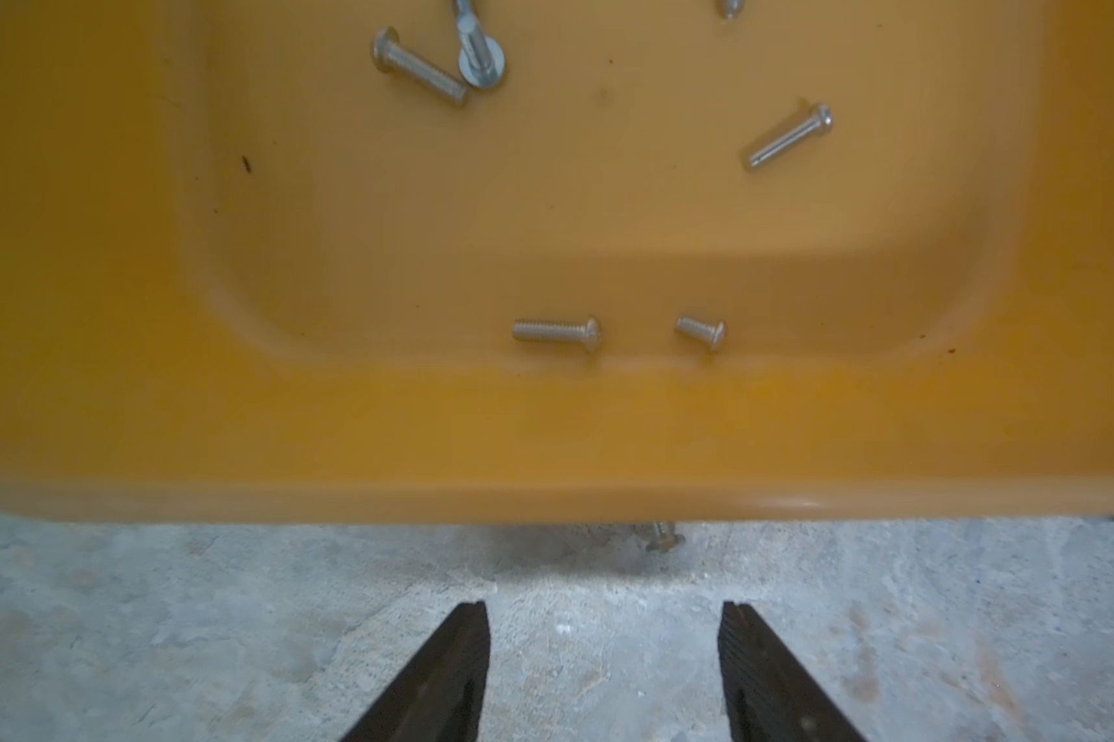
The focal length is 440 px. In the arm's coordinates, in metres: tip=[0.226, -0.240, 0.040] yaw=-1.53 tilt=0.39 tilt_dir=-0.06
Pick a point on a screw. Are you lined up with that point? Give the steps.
Screw: pixel (816, 123)
Going straight down, the gripper lands at: (603, 550)
Offset right in the picture ≈ 0.055 m
Offset up in the picture ≈ 0.108 m
Picture right, in the arm's axes = (cos(yaw), sin(yaw)) = (cos(-1.53), sin(-1.53)) = (0.041, -0.999)
Picture up, in the arm's axes = (-sin(yaw), cos(yaw)) = (0.999, 0.041)
Move = offset right × picture right + offset up × picture up = 0.055 × (0.041, -0.999) + 0.108 × (0.999, 0.041) = (0.110, -0.051) m
Goal = tip + move = (0.226, -0.240) + (0.110, -0.051) = (0.336, -0.291) m
Distance to move = √(0.110² + (-0.051)²) = 0.121 m
Lined up (within 0.02 m)? 0.121 ≥ 0.02, so no
